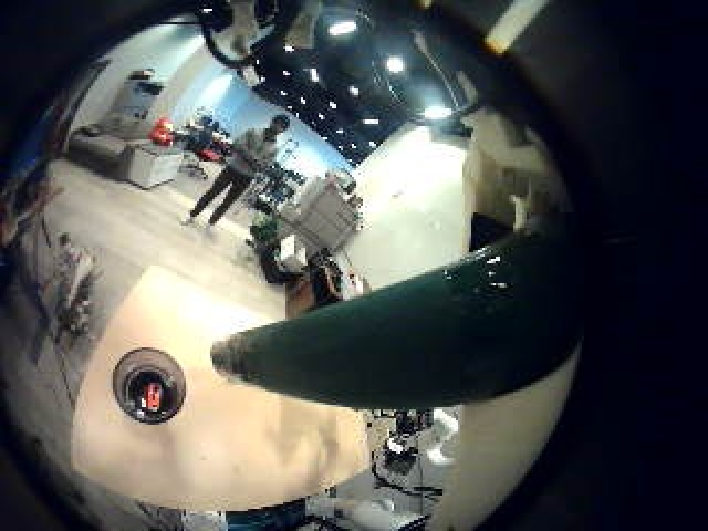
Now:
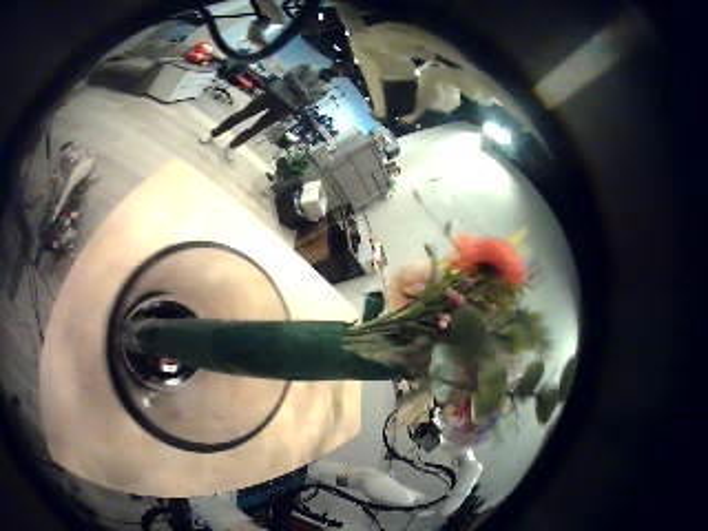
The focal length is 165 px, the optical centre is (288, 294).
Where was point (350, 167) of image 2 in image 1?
[316, 214]
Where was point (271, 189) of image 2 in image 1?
[253, 252]
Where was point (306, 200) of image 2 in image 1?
[285, 256]
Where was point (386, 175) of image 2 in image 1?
[351, 210]
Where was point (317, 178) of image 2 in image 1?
[290, 233]
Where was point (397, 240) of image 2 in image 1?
[377, 266]
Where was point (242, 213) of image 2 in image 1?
[207, 297]
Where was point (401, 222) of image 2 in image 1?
[376, 248]
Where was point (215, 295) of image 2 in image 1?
[163, 367]
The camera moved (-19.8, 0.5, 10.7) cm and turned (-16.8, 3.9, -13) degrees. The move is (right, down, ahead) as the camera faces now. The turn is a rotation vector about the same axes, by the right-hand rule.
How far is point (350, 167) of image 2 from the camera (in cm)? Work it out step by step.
In image 1: (316, 214)
Lens distortion: too large to triangulate
Depth ≈ 158.8 cm
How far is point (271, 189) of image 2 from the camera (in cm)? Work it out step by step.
In image 1: (253, 252)
Lens distortion: too large to triangulate
Depth ≈ 202.2 cm
